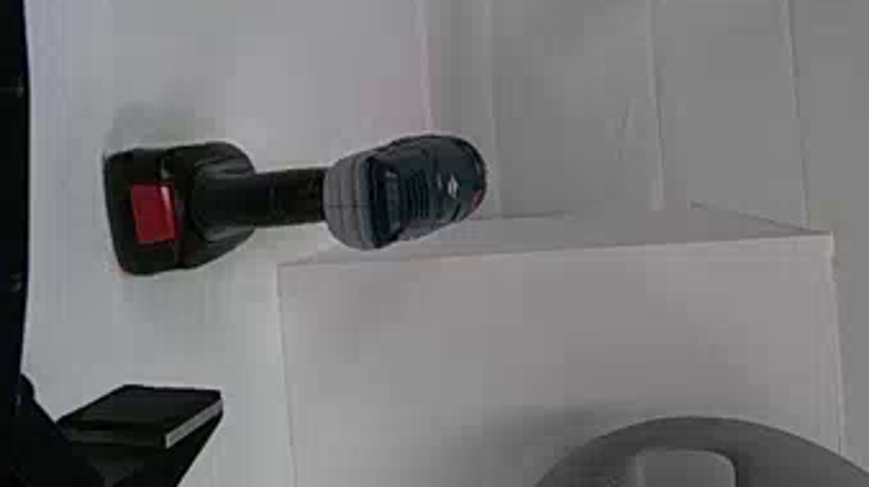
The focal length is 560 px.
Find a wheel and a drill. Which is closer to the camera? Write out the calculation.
Wheel: pixel (801, 460), depth ≈ 30.7 cm
Drill: pixel (290, 196), depth ≈ 26.9 cm
Comparison: 26.9 < 30.7
Answer: drill
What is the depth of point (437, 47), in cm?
98.4
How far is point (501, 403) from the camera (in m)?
0.407
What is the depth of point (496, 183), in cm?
97.7
